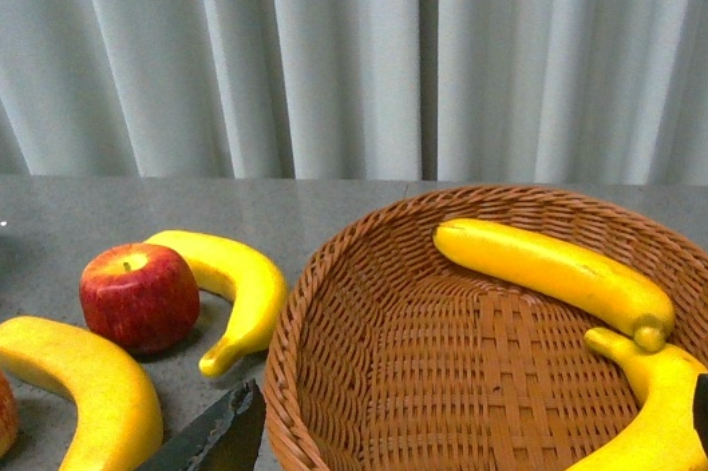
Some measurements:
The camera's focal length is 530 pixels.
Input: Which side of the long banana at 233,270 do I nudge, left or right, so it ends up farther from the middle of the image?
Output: right
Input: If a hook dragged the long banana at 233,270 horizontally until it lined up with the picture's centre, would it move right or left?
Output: right
